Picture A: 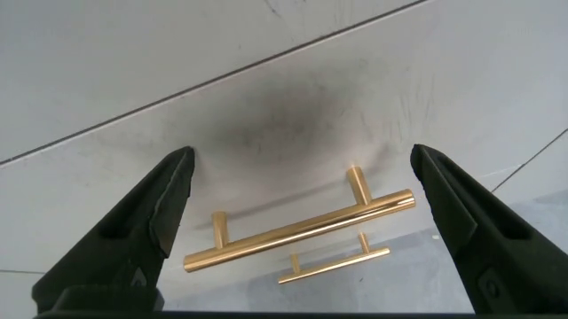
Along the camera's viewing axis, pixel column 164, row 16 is 4 inches out.
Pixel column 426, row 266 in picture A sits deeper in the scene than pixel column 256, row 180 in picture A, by 15 inches.
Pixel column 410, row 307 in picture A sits 21 inches from the camera.
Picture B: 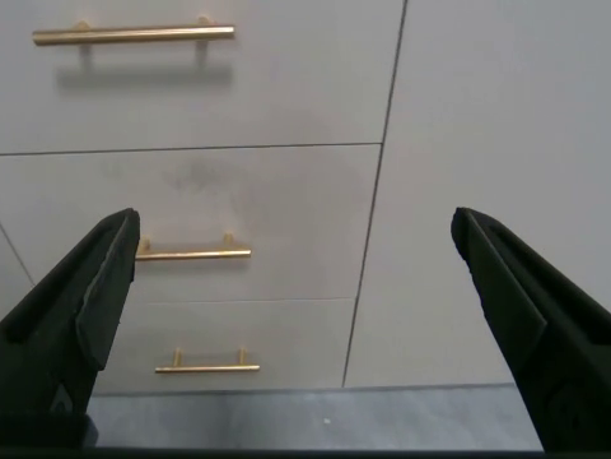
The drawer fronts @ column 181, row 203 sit 18 inches from the camera.
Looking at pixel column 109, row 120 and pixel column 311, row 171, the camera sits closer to pixel column 109, row 120.
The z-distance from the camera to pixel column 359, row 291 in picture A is 23 inches.
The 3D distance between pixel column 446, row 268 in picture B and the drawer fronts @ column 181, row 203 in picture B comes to 14 inches.
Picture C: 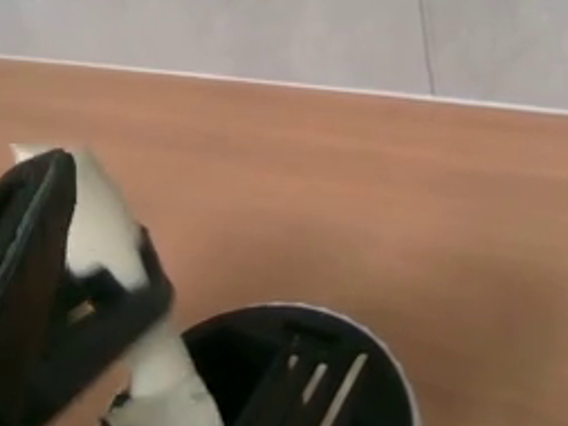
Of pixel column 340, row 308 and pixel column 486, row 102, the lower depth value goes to pixel column 340, row 308.
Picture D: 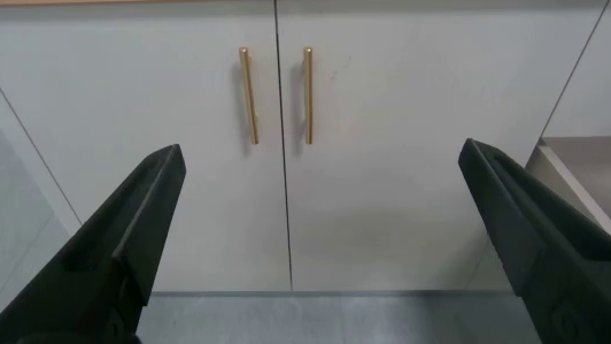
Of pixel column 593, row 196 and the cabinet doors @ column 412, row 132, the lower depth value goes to the cabinet doors @ column 412, row 132.
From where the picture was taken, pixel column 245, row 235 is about 30 inches away.
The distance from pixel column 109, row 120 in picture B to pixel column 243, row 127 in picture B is 5 inches.
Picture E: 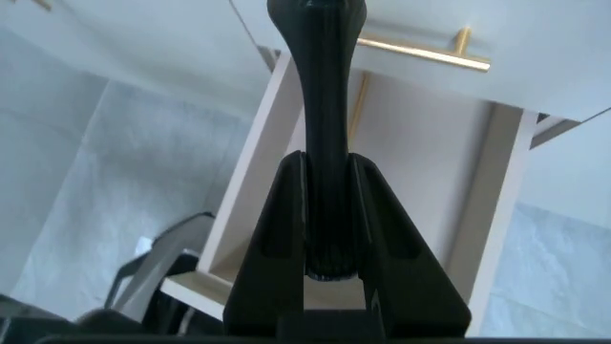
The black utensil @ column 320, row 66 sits 5 inches from the camera.
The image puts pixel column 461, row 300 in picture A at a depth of 20 inches.
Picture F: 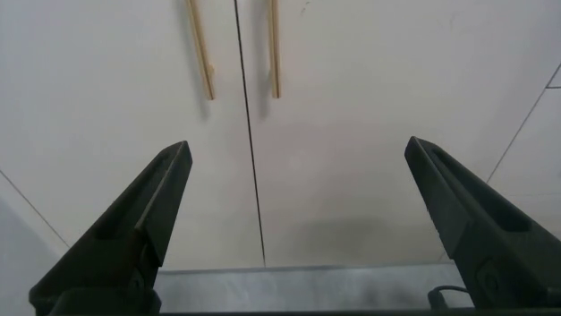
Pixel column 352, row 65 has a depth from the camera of 14 inches.
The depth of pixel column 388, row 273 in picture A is 23 inches.
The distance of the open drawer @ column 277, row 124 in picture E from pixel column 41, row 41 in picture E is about 32 inches.
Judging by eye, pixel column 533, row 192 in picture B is 20 inches from the camera.
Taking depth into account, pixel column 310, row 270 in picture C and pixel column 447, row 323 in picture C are 6 inches apart.
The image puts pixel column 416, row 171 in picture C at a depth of 30 inches.
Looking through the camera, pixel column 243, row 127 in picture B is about 16 inches away.
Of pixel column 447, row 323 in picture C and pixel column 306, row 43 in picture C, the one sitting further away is pixel column 306, row 43 in picture C.
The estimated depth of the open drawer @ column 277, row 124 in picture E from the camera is 20 inches.
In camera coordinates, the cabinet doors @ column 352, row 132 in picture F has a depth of 17 inches.
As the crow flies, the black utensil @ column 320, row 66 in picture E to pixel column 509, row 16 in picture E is 9 inches.
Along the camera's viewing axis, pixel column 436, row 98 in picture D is 22 inches out.
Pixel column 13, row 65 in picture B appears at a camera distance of 13 inches.
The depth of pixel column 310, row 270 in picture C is 27 inches.
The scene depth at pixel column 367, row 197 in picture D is 27 inches.
